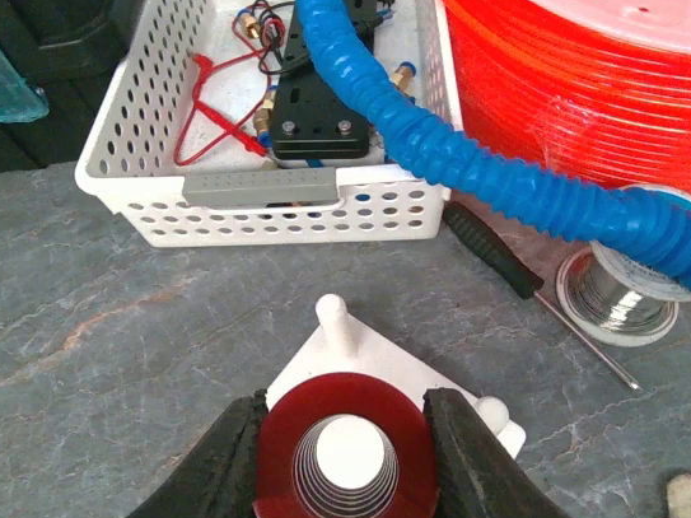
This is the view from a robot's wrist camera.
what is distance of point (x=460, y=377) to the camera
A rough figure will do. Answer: ~27 cm.
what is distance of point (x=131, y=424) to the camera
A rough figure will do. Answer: ~27 cm.
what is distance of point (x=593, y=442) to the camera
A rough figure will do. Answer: ~25 cm.
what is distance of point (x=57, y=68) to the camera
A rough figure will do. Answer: ~28 cm.
